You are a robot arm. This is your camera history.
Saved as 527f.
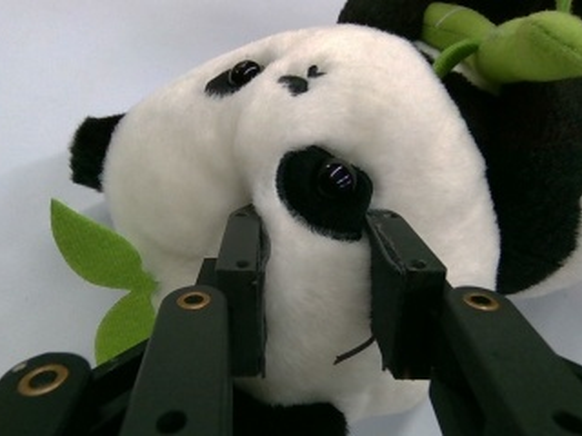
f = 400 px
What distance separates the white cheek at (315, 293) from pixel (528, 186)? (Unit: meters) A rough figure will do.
Roughly 0.09m in a straight line.
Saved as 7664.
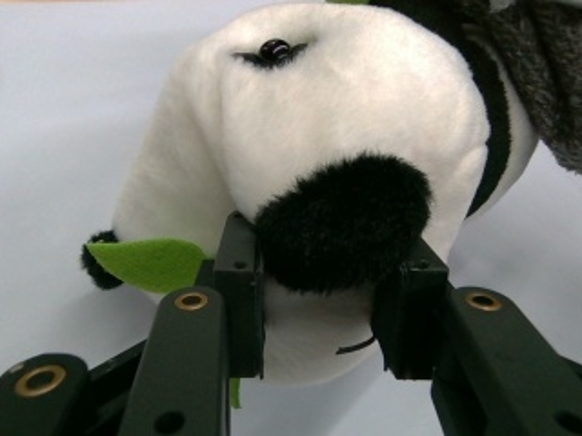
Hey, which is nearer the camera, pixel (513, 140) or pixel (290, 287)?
Pixel (290, 287) is in front.
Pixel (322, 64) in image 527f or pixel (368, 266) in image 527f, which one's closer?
Pixel (368, 266) in image 527f is nearer.
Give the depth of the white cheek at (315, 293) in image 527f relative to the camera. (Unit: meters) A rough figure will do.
Looks like 0.09m.
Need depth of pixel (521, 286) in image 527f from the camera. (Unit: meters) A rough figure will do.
About 0.15m from the camera.
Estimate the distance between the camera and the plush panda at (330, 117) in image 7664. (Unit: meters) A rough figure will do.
I'd say 0.10m.
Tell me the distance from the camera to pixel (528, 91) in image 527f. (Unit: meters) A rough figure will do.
It's roughly 0.13m from the lens.
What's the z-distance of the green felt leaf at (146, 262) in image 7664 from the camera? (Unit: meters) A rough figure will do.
It's roughly 0.11m from the lens.
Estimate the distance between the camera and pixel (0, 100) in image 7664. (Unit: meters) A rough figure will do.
The camera is 0.21m from pixel (0, 100) in image 7664.
